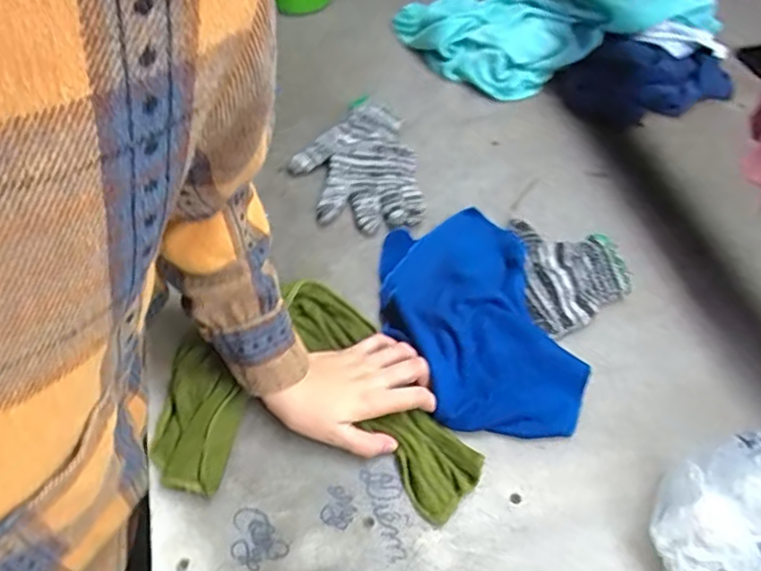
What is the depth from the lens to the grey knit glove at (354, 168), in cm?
73.9
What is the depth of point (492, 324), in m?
0.603
